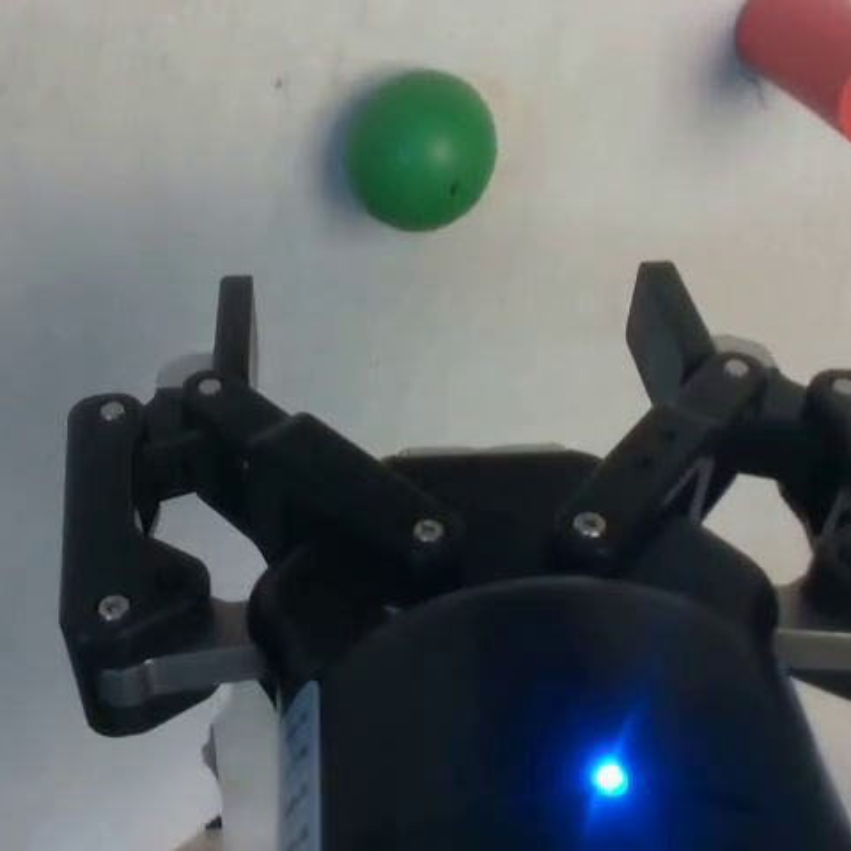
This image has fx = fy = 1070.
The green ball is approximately 4.1 centimetres in width.
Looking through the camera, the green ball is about 29.2 centimetres away.
